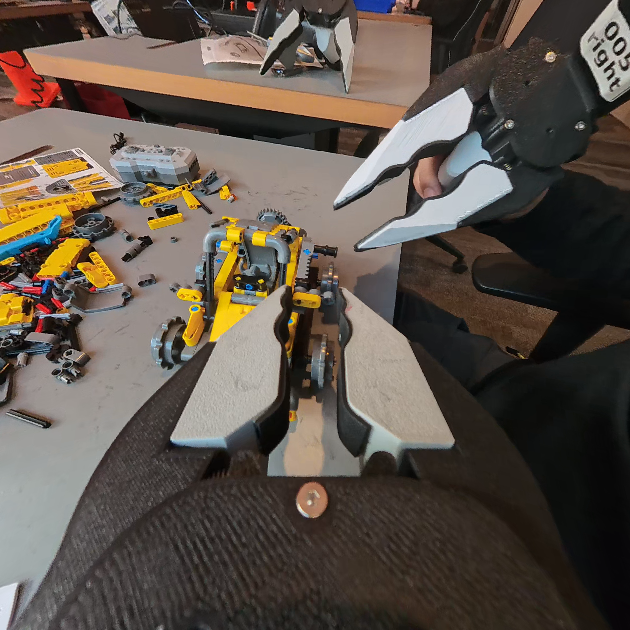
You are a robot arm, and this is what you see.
the spot at pixel (242, 479) z-depth: 5.3 centimeters
measured depth of the spot at pixel (586, 580): 12.6 centimeters
the spot at pixel (524, 16) distance from viewpoint: 404.7 centimeters
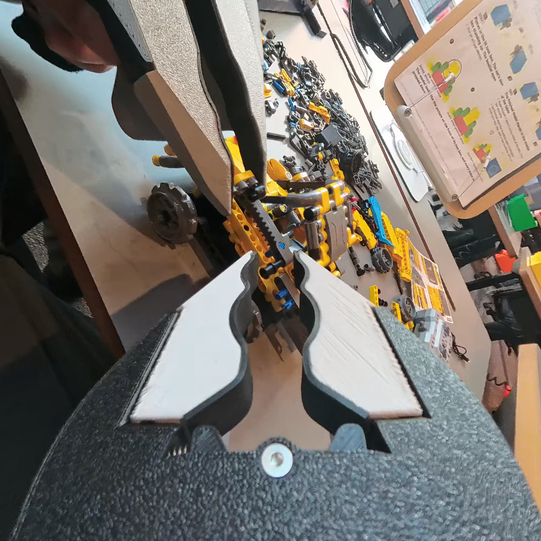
the spot at pixel (98, 432) z-depth: 5.9 centimeters
measured depth of the spot at pixel (515, 235): 163.6 centimeters
the spot at pixel (445, 496) distance from viewpoint: 4.4 centimeters
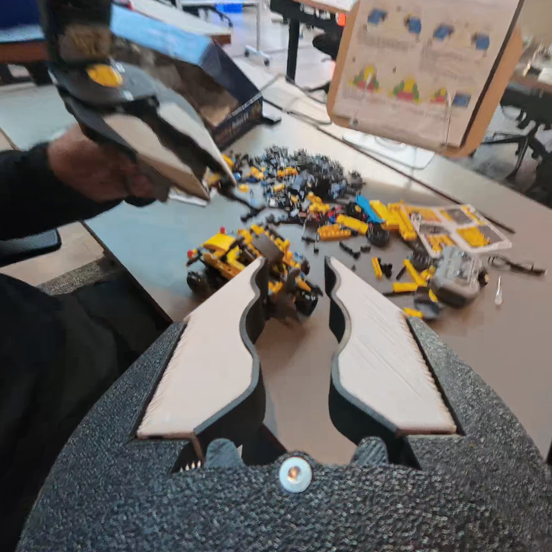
the spot at pixel (319, 72) z-depth: 327.3 centimeters
measured depth of the spot at pixel (19, 93): 75.8 centimeters
the spot at pixel (22, 155) distance from viewpoint: 31.8 centimeters
